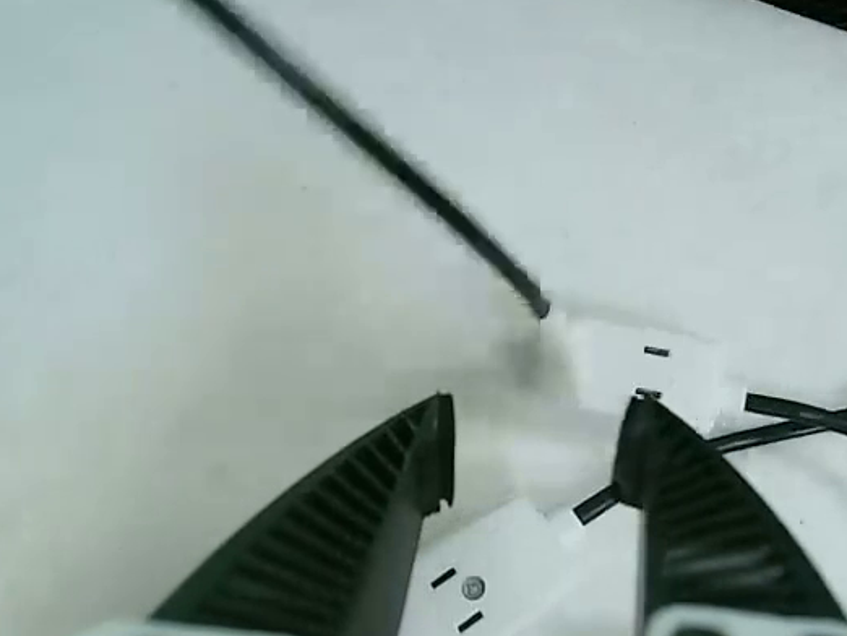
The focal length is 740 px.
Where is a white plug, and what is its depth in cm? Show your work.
Location: (482, 584)
Edge pixels: (444, 539), (517, 635)
Apparent size = √((517 - 444)² + (635 - 539)²) = 121 px
True size ≈ 3.1 cm
Distance = focal length × true size / apparent size = 740 × 3.1 / 121 = 19.0 cm
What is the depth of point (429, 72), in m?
0.279
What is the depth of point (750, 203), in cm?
25.0
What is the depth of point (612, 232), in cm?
24.7
